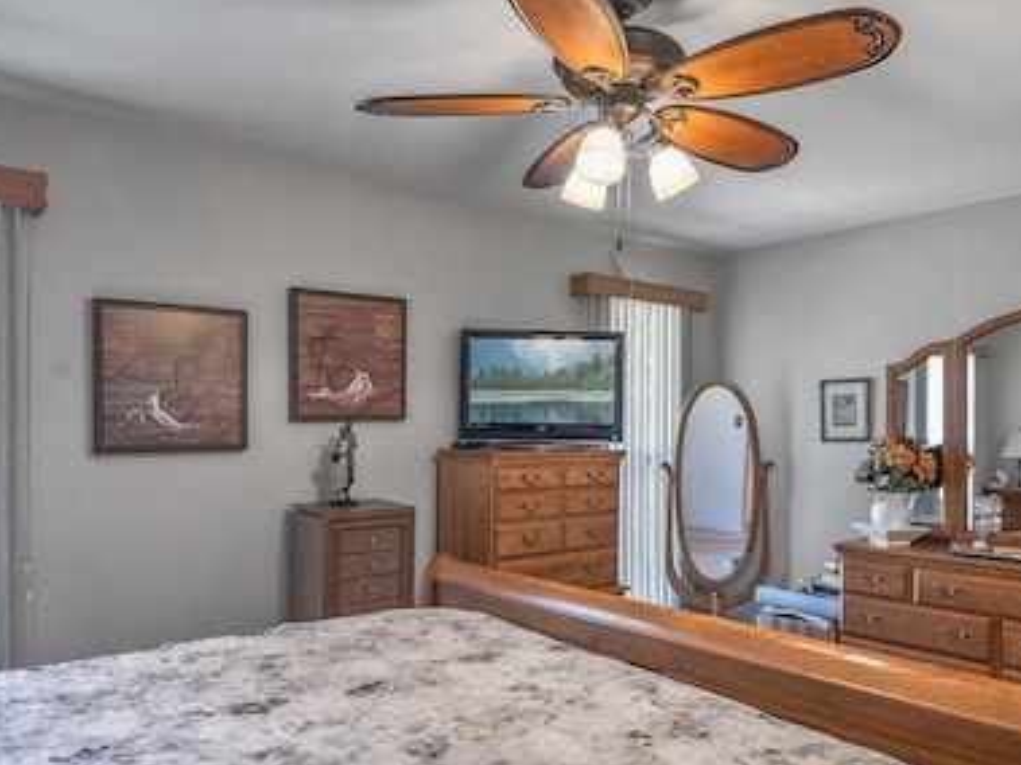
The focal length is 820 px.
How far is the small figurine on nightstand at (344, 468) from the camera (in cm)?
363.9
